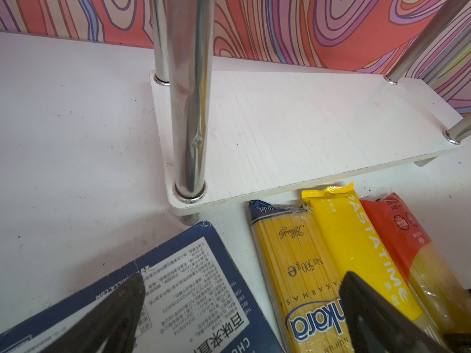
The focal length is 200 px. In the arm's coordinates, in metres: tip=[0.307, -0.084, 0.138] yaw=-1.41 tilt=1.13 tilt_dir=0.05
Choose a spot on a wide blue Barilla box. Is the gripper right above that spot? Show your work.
Wide blue Barilla box: at (190, 290)
Where the gripper would land: (221, 300)
Offset right in the image ~ -0.022 m
Offset up in the image ~ 0.006 m
Image right, in the arm's axes = (cos(yaw), sin(yaw)) = (cos(-1.41), sin(-1.41)) = (0.160, -0.987)
Image up, in the arm's axes = (-sin(yaw), cos(yaw)) = (0.987, 0.160)
Move = offset right * image right + offset up * image up = -0.022 * (0.160, -0.987) + 0.006 * (0.987, 0.160) = (0.002, 0.023) m
Target = tip + move = (0.307, -0.084) + (0.002, 0.023) = (0.309, -0.061) m
Length of the move = sqrt(0.002**2 + 0.023**2) = 0.023 m
Lined up (within 0.02 m)? 0.023 >= 0.02, so no
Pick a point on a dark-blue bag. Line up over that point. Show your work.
Dark-blue bag: at (234, 288)
Where the gripper would land: (221, 300)
Offset right in the image ~ 0.009 m
Offset up in the image ~ 0.008 m
Image right, in the arm's axes = (cos(yaw), sin(yaw)) = (cos(-1.41), sin(-1.41)) = (0.160, -0.987)
Image up, in the arm's axes = (-sin(yaw), cos(yaw)) = (0.987, 0.160)
Move = offset right * image right + offset up * image up = 0.009 * (0.160, -0.987) + 0.008 * (0.987, 0.160) = (0.009, -0.008) m
Target = tip + move = (0.307, -0.084) + (0.009, -0.008) = (0.316, -0.092) m
Length of the move = sqrt(0.009**2 + (-0.008)**2) = 0.012 m
Lined up before moving (within 0.02 m)? 0.012 < 0.02, so yes
